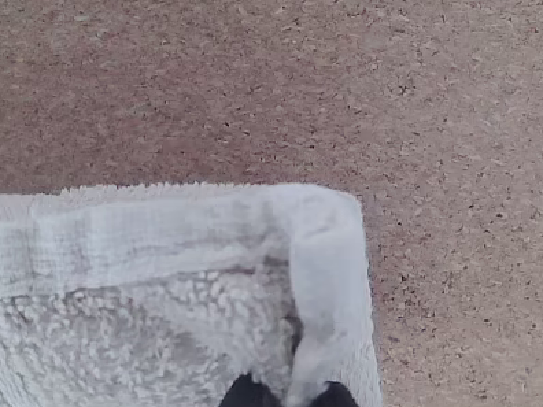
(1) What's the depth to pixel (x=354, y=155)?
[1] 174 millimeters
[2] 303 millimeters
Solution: [1]
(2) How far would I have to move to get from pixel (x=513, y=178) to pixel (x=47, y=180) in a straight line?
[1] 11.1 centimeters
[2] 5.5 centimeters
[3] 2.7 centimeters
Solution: [1]
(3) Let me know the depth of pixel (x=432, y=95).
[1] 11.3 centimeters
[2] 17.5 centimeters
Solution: [2]
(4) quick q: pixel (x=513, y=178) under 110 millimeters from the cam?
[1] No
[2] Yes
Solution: [1]
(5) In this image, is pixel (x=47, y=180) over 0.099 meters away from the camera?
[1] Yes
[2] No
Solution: [1]
